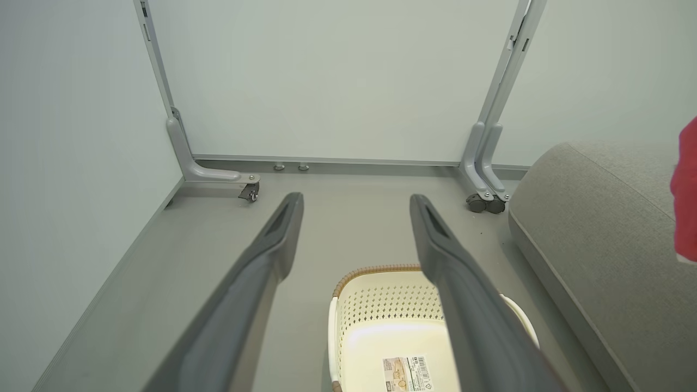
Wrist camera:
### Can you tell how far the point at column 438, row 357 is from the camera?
50.1 centimeters.

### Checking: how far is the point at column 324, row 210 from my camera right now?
Somewhere near 81.3 centimeters.

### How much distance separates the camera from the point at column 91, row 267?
That's 43.6 centimeters.

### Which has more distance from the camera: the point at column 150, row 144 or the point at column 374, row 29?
Looks like the point at column 374, row 29.

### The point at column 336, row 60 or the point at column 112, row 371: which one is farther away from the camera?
The point at column 336, row 60, I'd say.

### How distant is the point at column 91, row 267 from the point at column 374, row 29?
I'd say 79.8 centimeters.

